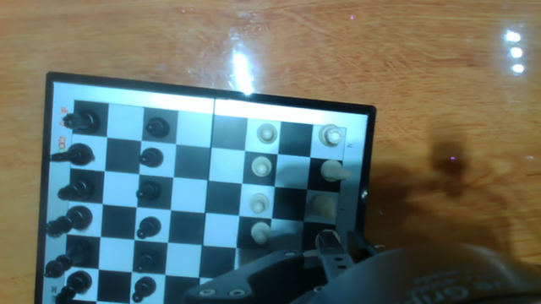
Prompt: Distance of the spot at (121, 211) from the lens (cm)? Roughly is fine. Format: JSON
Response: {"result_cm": 26}

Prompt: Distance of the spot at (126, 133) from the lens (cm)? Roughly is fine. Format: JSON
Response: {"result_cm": 25}

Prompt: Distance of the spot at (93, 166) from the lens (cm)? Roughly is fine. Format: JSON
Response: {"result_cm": 25}

